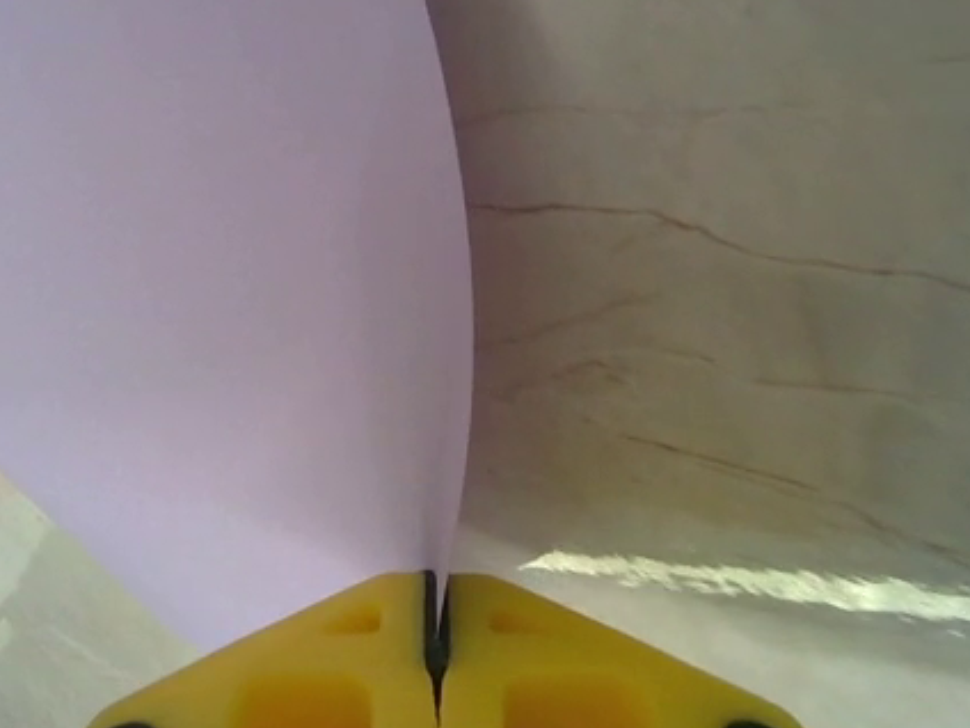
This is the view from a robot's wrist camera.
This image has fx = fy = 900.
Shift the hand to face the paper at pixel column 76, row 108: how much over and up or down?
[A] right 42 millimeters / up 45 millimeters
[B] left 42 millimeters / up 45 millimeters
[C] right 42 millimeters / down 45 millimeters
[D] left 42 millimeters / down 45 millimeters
B
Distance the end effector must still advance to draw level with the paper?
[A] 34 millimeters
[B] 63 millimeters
A
